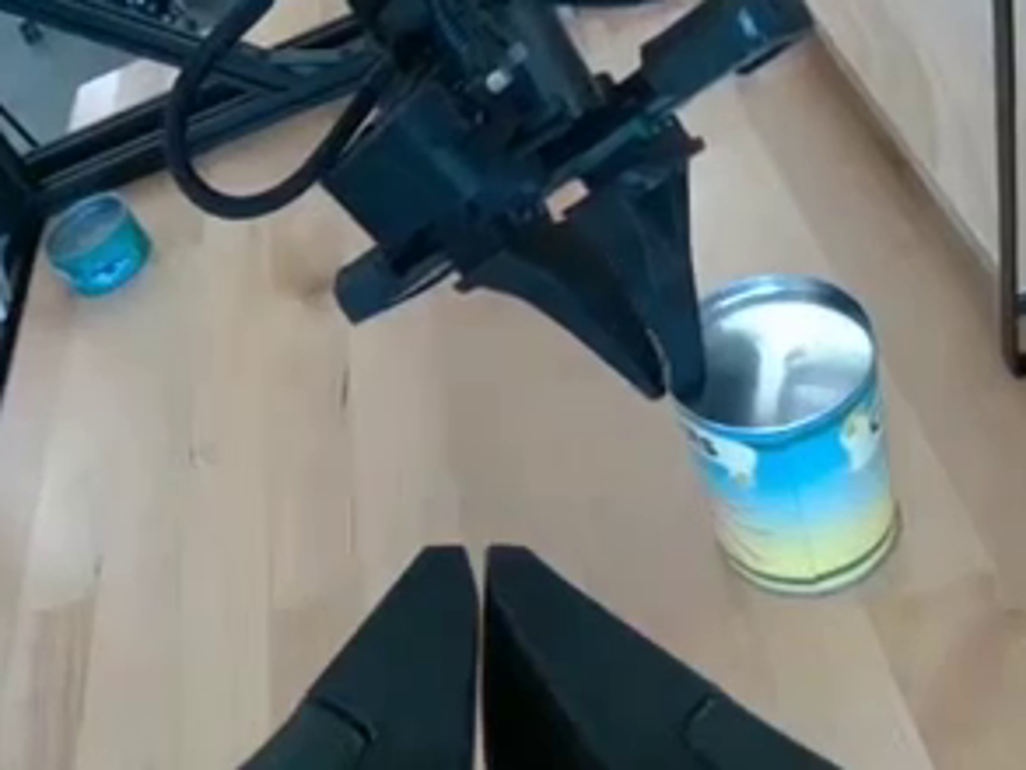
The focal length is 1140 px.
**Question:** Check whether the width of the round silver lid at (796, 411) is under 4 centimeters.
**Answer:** No

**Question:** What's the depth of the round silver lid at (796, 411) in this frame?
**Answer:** 358 millimeters

